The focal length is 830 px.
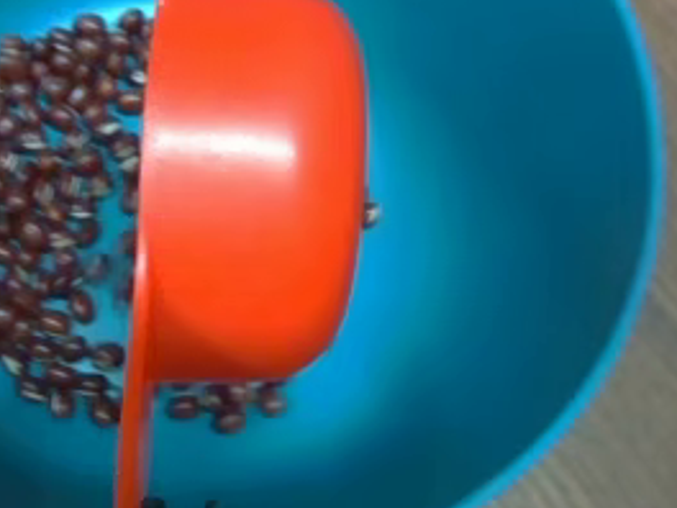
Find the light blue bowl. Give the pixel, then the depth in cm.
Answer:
[501, 150], 19.3 cm

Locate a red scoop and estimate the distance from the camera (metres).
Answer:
(239,203), 0.103 metres

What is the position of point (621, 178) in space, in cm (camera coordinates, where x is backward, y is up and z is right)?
(-16.8, 1.4, 5.0)

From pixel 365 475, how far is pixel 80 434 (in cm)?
6.2

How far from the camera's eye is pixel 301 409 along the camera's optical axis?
196mm

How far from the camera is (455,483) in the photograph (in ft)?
0.491

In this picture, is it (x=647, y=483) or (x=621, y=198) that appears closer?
(x=621, y=198)

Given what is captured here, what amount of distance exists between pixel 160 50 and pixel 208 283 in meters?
0.030

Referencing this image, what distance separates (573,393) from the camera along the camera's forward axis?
0.498ft

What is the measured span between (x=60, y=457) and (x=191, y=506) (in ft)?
0.100

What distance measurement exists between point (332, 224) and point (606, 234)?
0.077 metres

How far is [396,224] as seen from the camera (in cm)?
21.4

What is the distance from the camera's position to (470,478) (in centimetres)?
14.9

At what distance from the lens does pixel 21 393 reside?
0.574 feet

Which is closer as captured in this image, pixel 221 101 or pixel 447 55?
pixel 221 101

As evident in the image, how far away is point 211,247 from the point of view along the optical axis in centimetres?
10.3

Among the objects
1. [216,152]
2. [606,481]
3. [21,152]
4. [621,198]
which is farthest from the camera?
[606,481]

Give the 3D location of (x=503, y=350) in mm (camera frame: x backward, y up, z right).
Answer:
(-181, -20, 33)

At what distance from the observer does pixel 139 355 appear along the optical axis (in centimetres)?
9.3
